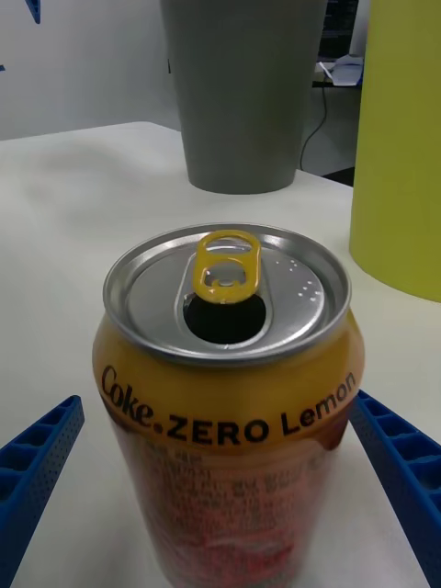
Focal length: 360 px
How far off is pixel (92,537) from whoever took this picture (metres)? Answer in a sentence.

Pixel (92,537) appears at a camera distance of 0.149 m.

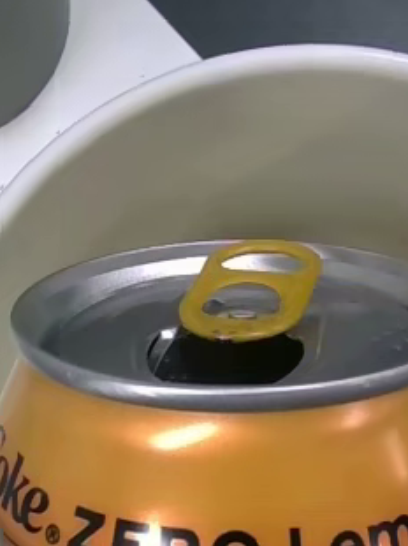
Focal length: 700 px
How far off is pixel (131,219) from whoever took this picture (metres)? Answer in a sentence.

Pixel (131,219) appears at a camera distance of 0.236 m.

